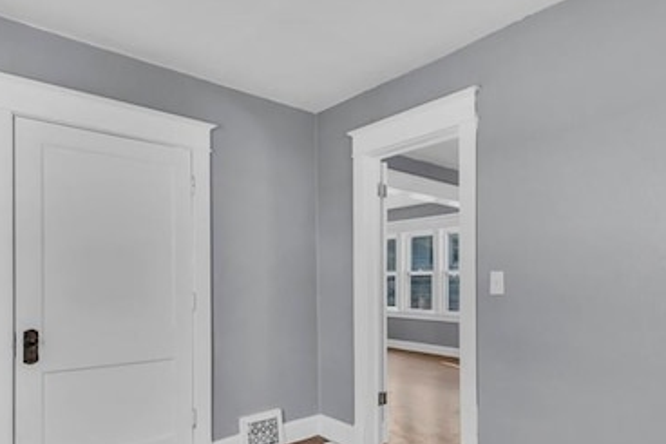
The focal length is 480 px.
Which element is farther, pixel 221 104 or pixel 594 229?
pixel 221 104

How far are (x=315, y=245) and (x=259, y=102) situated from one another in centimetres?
119

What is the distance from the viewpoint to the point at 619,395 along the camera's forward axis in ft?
6.87

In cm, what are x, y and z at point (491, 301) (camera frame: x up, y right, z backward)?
(-47, 92, -269)

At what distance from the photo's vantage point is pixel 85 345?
2.78 meters

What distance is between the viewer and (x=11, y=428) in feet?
8.11

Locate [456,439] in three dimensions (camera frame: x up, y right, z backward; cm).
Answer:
(-174, 99, -358)

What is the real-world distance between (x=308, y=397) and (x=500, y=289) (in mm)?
1904

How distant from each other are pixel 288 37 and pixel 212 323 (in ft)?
6.22

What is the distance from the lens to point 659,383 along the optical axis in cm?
197

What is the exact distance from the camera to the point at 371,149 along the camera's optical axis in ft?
11.7

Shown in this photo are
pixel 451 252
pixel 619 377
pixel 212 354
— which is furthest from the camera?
pixel 451 252

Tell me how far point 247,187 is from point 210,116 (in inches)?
21.2

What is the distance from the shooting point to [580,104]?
2422 millimetres

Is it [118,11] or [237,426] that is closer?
[118,11]

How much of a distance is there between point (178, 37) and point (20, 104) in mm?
922

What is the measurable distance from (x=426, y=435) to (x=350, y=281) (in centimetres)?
143

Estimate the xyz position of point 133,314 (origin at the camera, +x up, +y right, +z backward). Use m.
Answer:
(-0.59, -1.24, -2.97)

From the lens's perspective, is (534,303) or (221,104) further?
(221,104)

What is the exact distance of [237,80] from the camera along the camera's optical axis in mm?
3525

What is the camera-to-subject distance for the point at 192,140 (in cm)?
336

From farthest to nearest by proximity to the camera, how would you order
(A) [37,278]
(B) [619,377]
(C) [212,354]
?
(C) [212,354]
(A) [37,278]
(B) [619,377]

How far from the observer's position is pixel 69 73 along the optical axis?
2.96m
